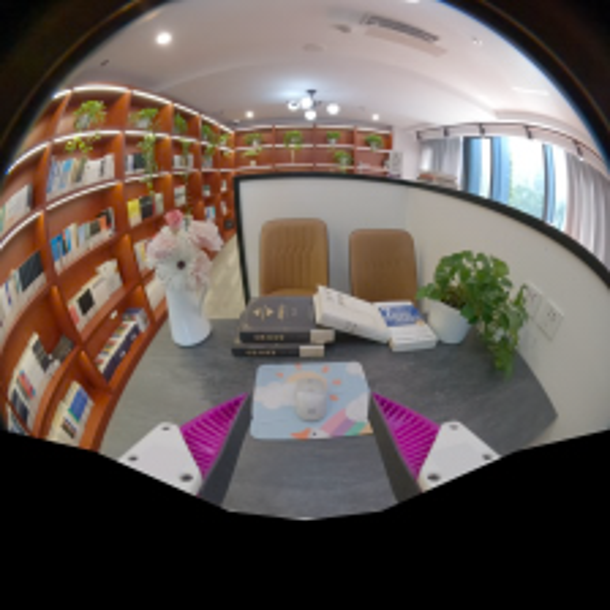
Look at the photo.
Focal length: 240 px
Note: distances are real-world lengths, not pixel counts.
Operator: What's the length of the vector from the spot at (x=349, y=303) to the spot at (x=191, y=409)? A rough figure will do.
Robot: 498 mm
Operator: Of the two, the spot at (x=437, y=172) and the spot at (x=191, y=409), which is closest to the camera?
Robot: The spot at (x=191, y=409)
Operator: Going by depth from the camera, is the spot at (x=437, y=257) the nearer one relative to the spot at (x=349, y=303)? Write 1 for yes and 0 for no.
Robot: 0
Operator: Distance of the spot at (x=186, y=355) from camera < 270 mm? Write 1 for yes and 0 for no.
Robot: 0
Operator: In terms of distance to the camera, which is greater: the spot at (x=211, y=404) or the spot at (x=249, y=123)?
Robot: The spot at (x=249, y=123)
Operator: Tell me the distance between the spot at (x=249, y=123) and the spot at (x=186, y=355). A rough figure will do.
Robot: 4745 mm
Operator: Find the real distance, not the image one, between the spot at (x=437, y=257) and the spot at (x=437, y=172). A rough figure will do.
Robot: 496 mm
